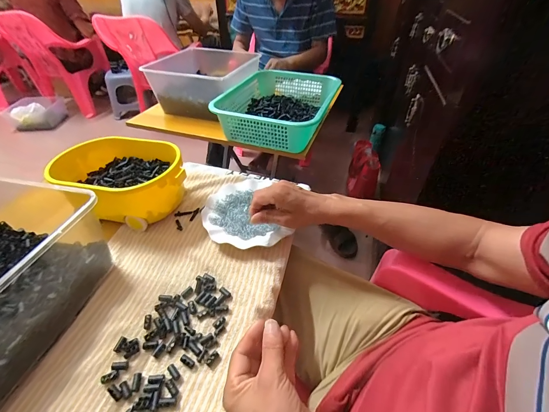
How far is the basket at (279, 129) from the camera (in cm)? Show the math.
Endpoints: (212, 100), (324, 118)
Actual span ≈ 34.2 cm
Span in the image = √((324 - 212)² + (118 - 100)²) = 113 px
Focal length ≈ 270 px
Depth = focal length × actual span / span in the image = 270 × 34.2 / 113 = 81.7 cm
